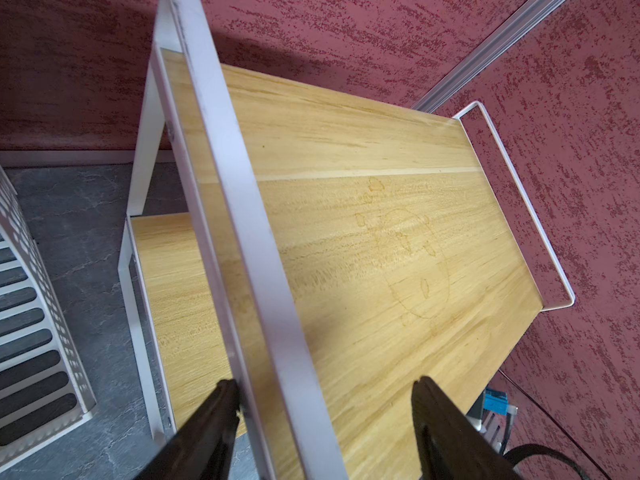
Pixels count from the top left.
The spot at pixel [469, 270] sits 19.9 cm from the camera.
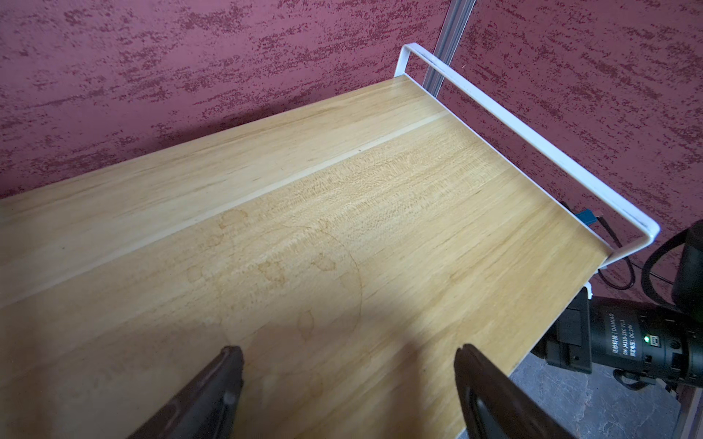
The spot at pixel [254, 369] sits 10.0 cm from the camera.
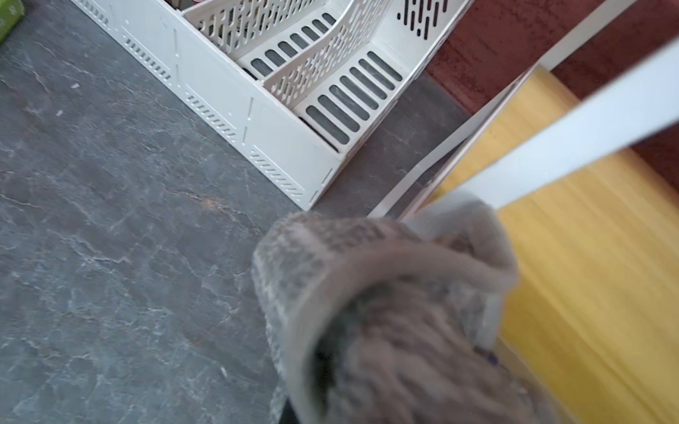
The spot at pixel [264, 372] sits 24.7 cm from the camera.
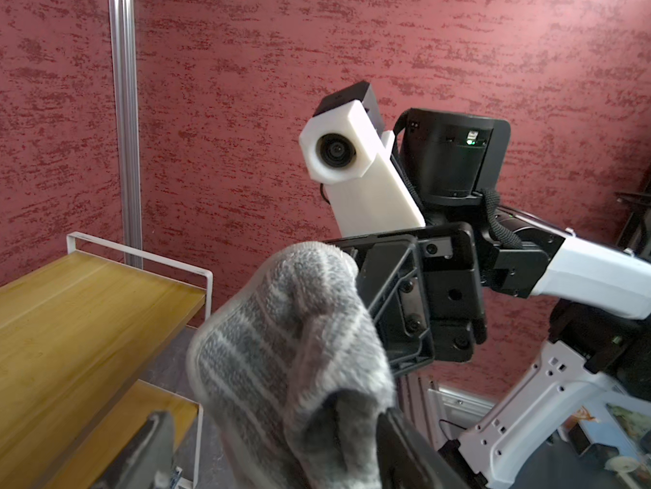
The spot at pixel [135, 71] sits 66.0 cm from the camera.
